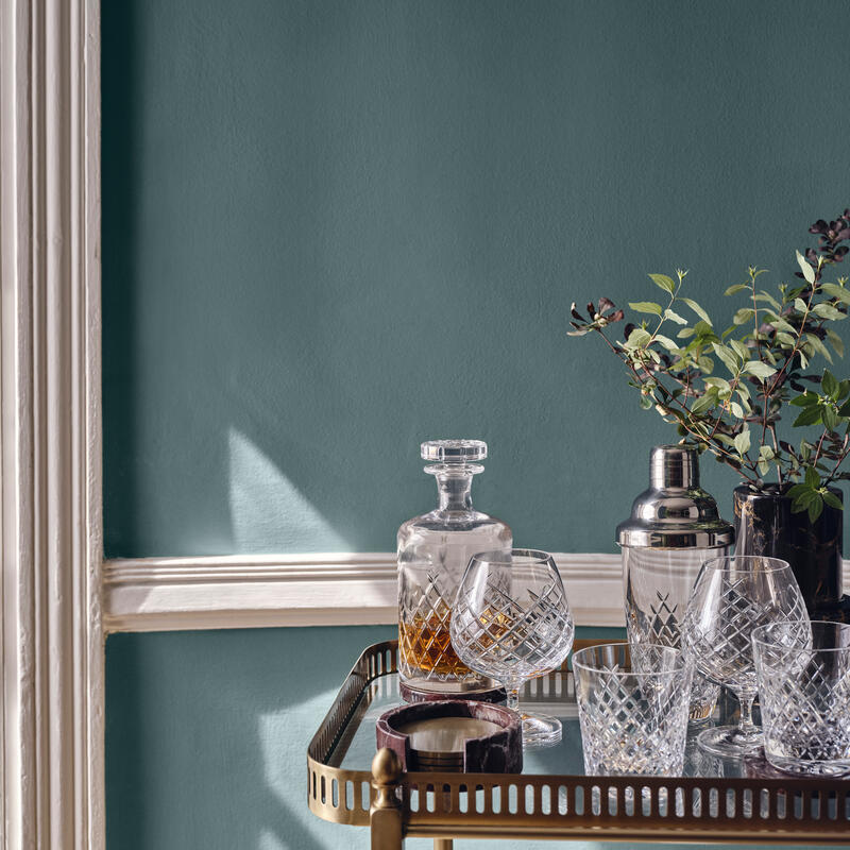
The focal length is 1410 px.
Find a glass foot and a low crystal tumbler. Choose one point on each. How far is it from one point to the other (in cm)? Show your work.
Glass foot: at (730, 741), depth ≈ 111.7 cm
Low crystal tumbler: at (632, 709), depth ≈ 104.0 cm
Difference in the image plane ≈ 9.8 cm
Depth difference = 111.7 - 104.0 = 7.7 cm
Distance = √(difference in the image plane² + depth difference²) = √(9.8² + 7.7²) = 12.5 cm
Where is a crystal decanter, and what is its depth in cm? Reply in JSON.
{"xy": [441, 574], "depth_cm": 122.8}
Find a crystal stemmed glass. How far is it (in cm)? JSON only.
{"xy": [731, 633], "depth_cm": 110.8}
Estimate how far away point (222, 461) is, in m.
1.474
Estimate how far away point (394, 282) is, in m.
1.460
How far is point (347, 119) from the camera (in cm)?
145.3
